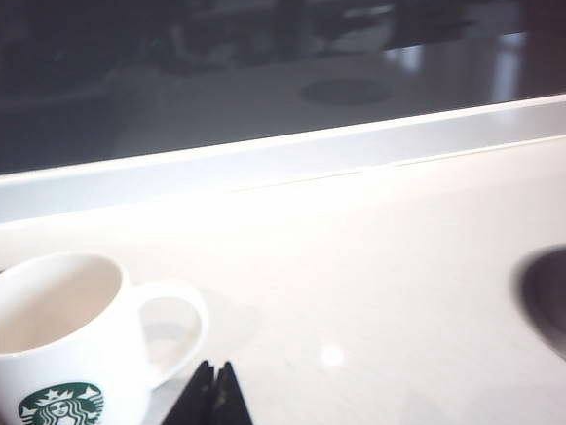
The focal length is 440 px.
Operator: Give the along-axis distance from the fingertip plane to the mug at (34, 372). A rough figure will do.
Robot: ~8 centimetres
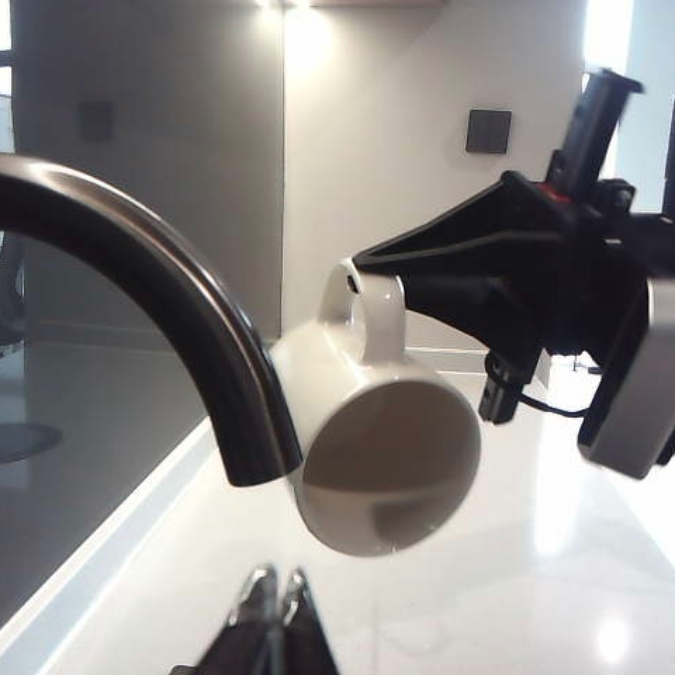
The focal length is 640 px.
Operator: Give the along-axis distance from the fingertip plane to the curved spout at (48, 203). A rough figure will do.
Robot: ~11 centimetres
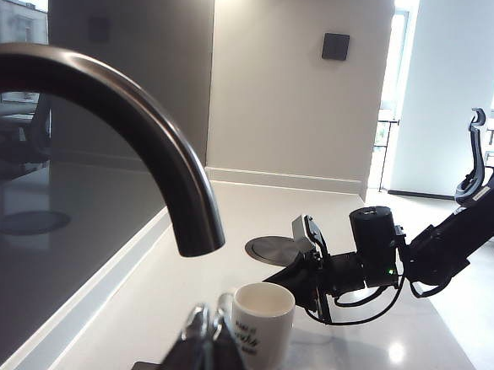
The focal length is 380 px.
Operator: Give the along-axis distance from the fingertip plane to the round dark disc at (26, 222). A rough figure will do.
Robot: ~31 centimetres
